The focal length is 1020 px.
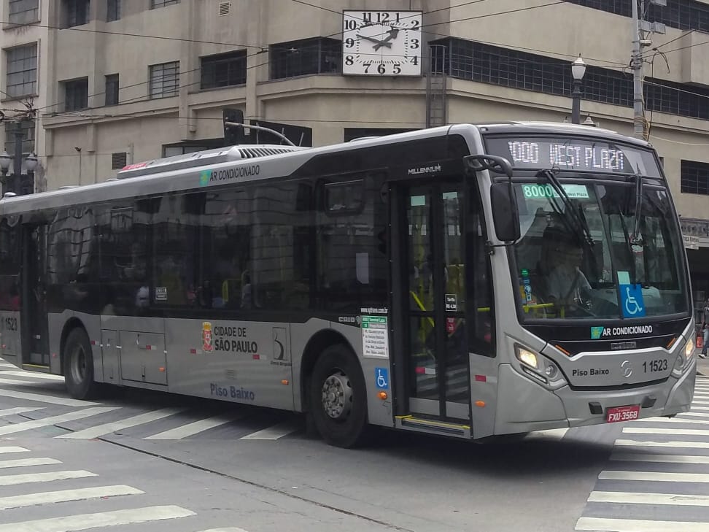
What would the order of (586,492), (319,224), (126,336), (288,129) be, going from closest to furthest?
(586,492) → (319,224) → (126,336) → (288,129)

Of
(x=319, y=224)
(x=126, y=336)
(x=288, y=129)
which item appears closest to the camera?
(x=319, y=224)

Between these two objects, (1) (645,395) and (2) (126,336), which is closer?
(1) (645,395)

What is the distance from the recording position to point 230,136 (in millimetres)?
28819

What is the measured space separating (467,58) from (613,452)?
2414 centimetres

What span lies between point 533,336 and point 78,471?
4771 millimetres

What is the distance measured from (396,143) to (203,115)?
90.8 ft

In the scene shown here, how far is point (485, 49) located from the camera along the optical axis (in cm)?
3424

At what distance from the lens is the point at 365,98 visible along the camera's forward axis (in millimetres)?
33882

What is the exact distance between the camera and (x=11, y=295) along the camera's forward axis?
1855 centimetres

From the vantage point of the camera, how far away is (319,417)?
1191cm

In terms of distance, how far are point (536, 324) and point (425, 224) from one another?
170cm

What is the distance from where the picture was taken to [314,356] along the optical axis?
1205cm

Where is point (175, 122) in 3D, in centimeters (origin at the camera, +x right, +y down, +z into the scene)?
(-676, -540, 3855)

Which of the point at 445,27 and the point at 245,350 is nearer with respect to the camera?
the point at 245,350

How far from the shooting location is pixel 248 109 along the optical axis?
35708mm

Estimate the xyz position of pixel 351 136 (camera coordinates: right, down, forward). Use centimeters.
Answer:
(-9, -437, 3444)

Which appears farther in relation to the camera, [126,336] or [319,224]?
[126,336]

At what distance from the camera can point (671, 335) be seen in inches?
409

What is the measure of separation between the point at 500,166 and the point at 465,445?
3893 millimetres

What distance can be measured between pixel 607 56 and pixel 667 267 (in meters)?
28.4

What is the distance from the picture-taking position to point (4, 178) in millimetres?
36102

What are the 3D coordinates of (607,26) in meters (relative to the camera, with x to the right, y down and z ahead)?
(9.17, -8.68, 37.24)
